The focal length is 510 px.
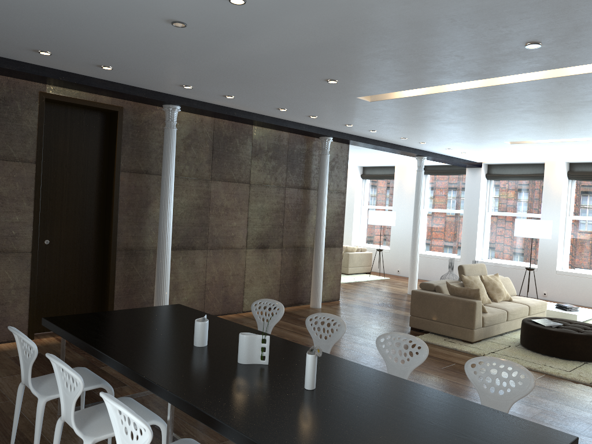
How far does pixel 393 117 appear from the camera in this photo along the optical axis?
23.0 ft

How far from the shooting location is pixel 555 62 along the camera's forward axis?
165 inches

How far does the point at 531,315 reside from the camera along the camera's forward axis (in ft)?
26.6

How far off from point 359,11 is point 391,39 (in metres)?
0.58

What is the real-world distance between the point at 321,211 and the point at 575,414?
495 centimetres

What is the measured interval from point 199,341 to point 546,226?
346 inches

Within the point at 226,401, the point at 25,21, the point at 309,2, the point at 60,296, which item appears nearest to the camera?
the point at 226,401

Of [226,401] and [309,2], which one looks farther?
[309,2]

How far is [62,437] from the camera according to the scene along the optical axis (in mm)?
3546

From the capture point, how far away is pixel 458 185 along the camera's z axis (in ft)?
42.8

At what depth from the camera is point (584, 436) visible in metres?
4.10

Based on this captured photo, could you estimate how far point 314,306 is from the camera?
28.5ft

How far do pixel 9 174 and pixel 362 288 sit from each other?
7.55 metres

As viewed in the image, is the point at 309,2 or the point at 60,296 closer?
the point at 309,2

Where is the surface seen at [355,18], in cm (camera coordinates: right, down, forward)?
(40, -139, 349)

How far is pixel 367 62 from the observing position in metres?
4.52

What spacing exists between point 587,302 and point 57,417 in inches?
403

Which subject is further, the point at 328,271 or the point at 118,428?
the point at 328,271

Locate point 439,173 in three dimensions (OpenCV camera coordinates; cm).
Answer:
(371, -125, 1329)

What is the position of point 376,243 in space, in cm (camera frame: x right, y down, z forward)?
(233, 63, 1480)

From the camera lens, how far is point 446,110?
6366mm

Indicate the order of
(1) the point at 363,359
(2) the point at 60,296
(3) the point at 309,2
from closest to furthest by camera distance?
(3) the point at 309,2 < (1) the point at 363,359 < (2) the point at 60,296

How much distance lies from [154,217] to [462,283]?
15.2 ft
